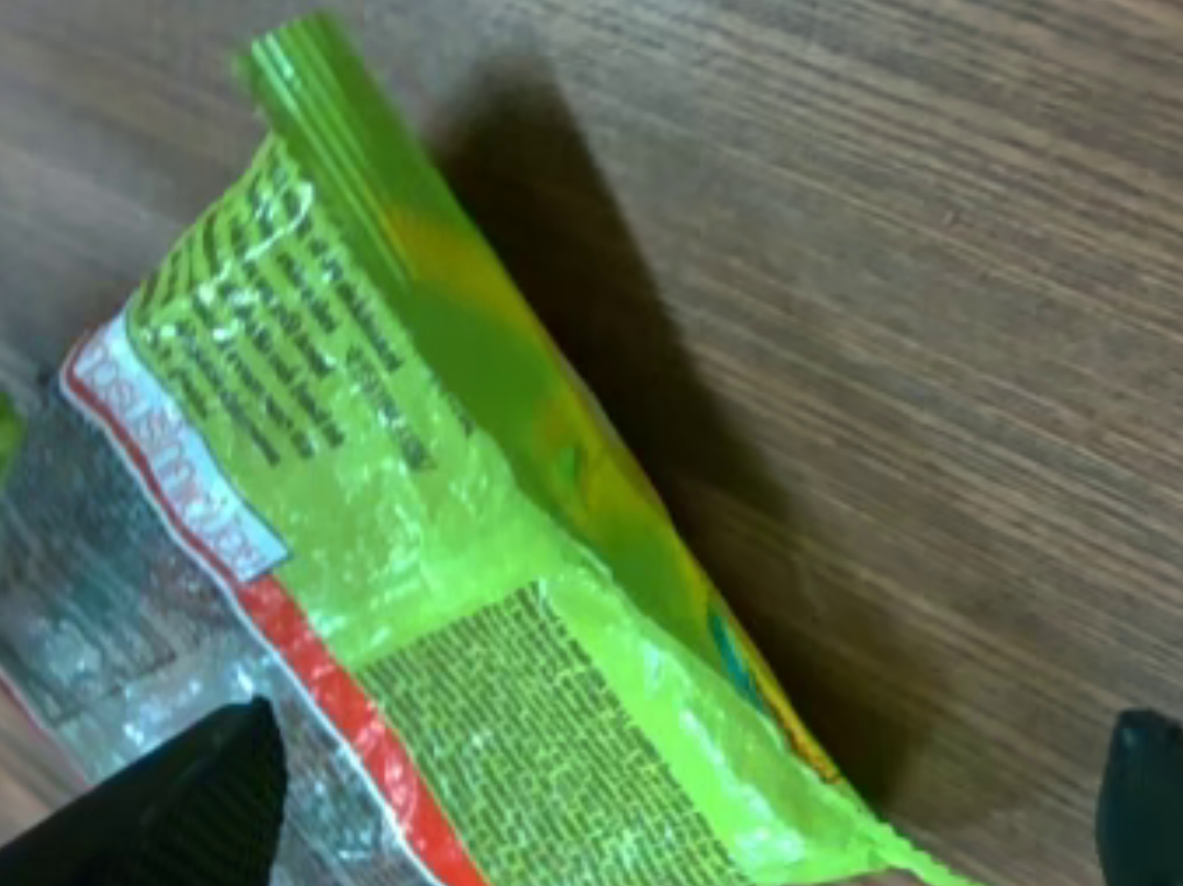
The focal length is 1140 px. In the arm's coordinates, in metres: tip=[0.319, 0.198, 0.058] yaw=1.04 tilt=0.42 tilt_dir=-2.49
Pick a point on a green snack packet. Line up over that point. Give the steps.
Green snack packet: pixel (316, 509)
Where the gripper would land: (881, 475)
Error right in the picture ~ -0.070 m
Error up in the picture ~ -0.004 m
Picture right, in the arm's axes = (cos(yaw), sin(yaw)) = (cos(1.04), sin(1.04)) = (0.506, 0.862)
Picture up, in the arm's axes = (-sin(yaw), cos(yaw)) = (-0.862, 0.506)
Move = error right * picture right + error up * picture up = -0.070 * (0.506, 0.862) + (-0.004) * (-0.862, 0.506) = (-0.032, -0.062) m
New position = tip + move = (0.319, 0.198) + (-0.032, -0.062) = (0.287, 0.136) m
Length of the move = sqrt((-0.032)**2 + (-0.062)**2) = 0.070 m
Already lined up (within 0.02 m)? 0.070 >= 0.02, so no
